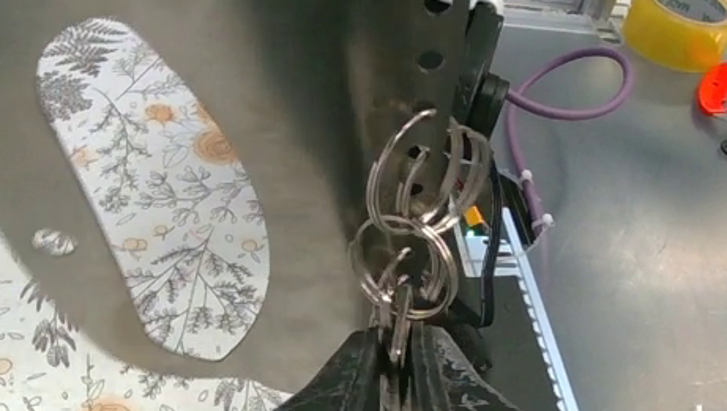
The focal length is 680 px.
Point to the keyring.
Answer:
[423, 205]

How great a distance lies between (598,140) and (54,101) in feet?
1.363

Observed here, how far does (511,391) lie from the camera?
365mm

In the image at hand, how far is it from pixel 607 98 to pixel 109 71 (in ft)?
1.361

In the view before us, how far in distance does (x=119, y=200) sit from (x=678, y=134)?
45.3 cm

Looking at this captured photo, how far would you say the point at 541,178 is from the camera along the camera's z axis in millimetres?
506

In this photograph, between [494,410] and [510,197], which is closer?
[494,410]

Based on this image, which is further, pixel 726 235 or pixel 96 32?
pixel 96 32

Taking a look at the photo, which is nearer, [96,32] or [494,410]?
[494,410]

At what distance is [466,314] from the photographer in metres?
0.390

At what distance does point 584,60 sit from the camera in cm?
64.1

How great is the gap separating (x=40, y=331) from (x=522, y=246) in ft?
0.966

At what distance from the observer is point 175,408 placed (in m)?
0.339

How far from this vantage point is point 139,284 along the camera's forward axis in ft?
1.284

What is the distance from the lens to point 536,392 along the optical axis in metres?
0.367

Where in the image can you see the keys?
[393,320]

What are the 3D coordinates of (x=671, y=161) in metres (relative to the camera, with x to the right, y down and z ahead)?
(0.254, -0.036, 0.546)

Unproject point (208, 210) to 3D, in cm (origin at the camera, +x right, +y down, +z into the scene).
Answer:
(-9.7, 0.4, 44.0)

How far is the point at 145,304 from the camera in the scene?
1.248 feet
